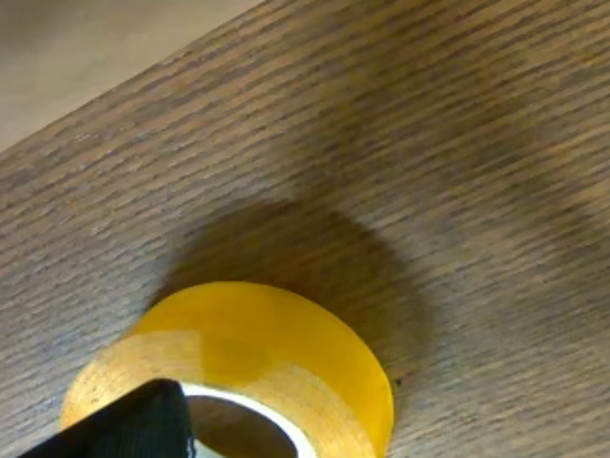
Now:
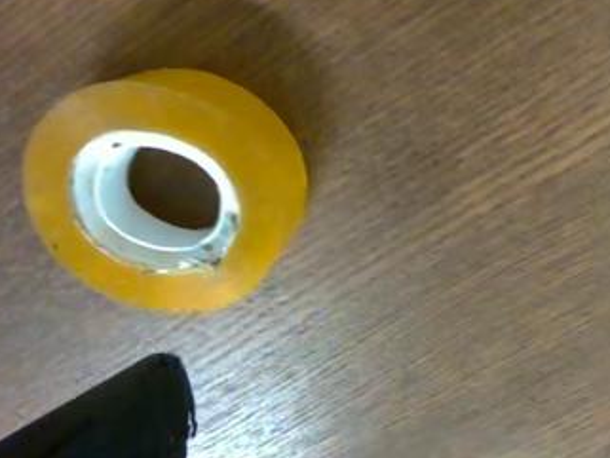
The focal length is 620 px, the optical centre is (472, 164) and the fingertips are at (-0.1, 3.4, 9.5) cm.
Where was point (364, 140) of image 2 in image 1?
[470, 389]
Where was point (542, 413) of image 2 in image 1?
out of view
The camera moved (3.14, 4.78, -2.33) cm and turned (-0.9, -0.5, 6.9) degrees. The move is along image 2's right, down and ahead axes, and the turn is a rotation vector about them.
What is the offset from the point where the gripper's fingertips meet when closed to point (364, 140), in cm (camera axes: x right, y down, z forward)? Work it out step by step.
In image 1: (470, 389)
Lens distortion: small
With the camera's turn undone = (470, 389) rotated by (0.9, 0.5, -6.9) degrees = (502, 376)
Shift in y = 376 − 140 = 236 px
Pixels from centre = 376 − 164 = 212 px
Depth = (focal length × move down − pixels from centre × move ahead) ÷ shift = (620 × 4.78 − 212 × (-2.33)) ÷ 236 = (2963.6 − (-493.96)) ÷ 236 = 3457.56 ÷ 236 = 14.7 cm
Right of the camera = (x − centre x) × depth ÷ focal length = (364 − 472) × 14.7 ÷ 620 = -2.6 cm
Down from the camera = (y − centre y) × depth ÷ focal length = (140 − 164) × 14.7 ÷ 620 = -0.6 cm
Offset = (right, down, depth) − fingertips = (-2.6, -0.6, 14.7) − (-0.1, 3.4, 9.5) = (-2.5, -4.0, 5.2) cm
Is that point where the fingertips would close? no
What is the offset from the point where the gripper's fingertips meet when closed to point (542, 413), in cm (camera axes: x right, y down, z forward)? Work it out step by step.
In image 1: out of view, so can't triangulate
Depth by eye ≈ 16.7 cm
Right of the camera = (x − centre x) × depth ÷ focal length = (542 − 472) × 16.7 ÷ 620 = 1.9 cm
Down from the camera = (y − centre y) × depth ÷ focal length = (413 − 164) × 16.7 ÷ 620 = 6.7 cm
Offset = (right, down, depth) − fingertips = (1.9, 6.7, 16.7) − (-0.1, 3.4, 9.5) = (2.0, 3.3, 7.2) cm
Is that point where the fingertips would close? no
